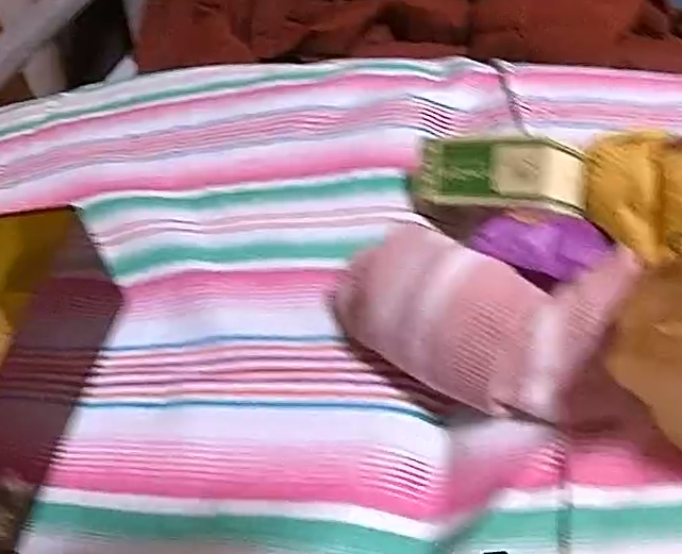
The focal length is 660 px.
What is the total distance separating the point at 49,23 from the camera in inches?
30.32

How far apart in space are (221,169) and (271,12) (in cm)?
53.9

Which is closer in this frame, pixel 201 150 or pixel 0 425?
pixel 0 425

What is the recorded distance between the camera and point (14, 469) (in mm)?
202

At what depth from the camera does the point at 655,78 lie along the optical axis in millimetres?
381

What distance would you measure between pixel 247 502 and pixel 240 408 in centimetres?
4.0

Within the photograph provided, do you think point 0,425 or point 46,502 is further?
point 46,502

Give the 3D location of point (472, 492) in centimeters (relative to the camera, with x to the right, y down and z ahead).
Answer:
(4.5, 7.0, 20.5)

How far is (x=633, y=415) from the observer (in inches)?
7.93

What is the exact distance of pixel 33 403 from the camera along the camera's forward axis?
0.216 m

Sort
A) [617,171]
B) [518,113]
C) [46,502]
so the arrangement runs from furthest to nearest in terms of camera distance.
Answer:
[518,113] → [617,171] → [46,502]

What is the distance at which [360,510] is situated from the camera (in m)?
0.201

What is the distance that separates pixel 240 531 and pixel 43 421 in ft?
0.289

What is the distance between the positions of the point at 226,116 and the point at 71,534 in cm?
27.5

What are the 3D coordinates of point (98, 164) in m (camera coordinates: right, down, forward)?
(-0.148, -0.074, 0.385)

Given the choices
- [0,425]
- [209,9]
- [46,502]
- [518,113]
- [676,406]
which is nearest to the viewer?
[676,406]

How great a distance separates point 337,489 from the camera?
20.7 centimetres

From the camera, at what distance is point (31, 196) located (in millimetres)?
378

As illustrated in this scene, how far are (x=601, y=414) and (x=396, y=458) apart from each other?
7.2 cm

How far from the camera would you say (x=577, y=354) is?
0.646 feet

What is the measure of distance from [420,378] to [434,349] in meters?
0.017

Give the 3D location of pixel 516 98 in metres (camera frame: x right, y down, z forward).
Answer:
(0.104, -0.106, 0.366)

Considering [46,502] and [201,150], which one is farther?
[201,150]
